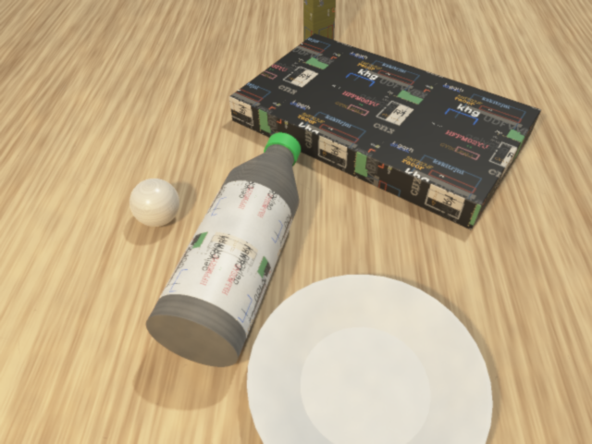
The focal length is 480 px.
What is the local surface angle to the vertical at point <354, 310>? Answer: 61°.
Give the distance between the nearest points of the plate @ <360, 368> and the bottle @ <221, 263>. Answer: 0.6cm.
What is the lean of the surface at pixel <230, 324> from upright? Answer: 36°.
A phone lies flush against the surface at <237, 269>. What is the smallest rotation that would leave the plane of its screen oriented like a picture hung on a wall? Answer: 57°.
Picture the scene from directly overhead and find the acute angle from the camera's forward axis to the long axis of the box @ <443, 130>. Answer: 53°.
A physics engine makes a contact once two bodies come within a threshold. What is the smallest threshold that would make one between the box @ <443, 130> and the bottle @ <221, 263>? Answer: 2.6cm.
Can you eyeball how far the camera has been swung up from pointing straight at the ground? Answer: 41°.
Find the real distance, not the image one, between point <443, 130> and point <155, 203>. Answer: 25.9cm.
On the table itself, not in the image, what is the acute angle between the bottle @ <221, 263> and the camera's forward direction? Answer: 18°.
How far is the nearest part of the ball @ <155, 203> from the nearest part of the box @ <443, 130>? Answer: 11.8cm.
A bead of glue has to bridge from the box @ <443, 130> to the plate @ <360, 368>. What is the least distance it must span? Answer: 9.1cm.
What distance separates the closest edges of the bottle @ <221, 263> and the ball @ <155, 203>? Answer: 3.6cm.
